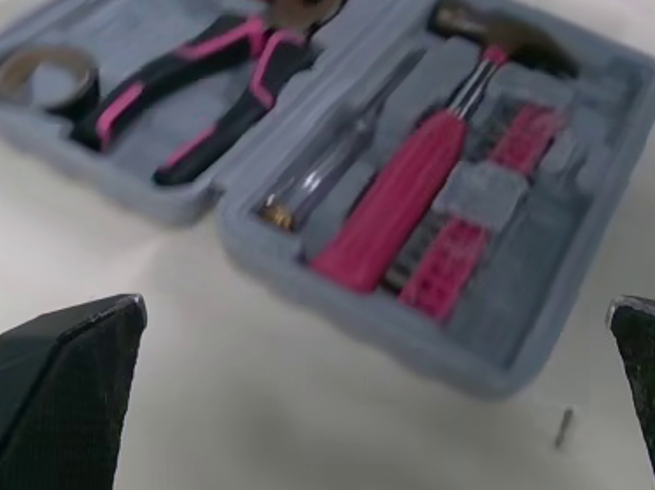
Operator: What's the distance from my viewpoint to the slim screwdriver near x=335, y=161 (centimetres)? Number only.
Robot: 26.4
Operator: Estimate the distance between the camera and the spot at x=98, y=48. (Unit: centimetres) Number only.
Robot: 29.3
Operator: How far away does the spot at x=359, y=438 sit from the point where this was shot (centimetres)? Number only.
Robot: 20.5
